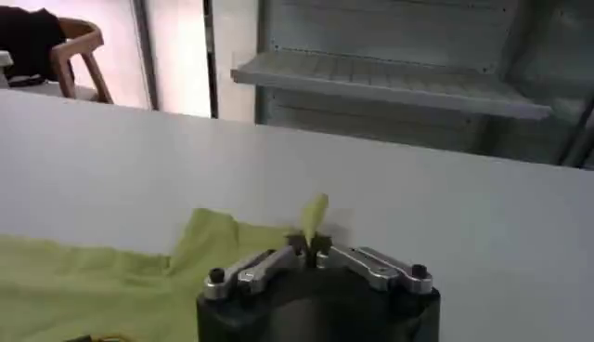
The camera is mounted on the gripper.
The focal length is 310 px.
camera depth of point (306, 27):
117 cm
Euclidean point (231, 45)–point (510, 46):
96 cm
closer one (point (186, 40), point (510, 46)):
point (510, 46)
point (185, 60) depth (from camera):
158 cm
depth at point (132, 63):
166 cm
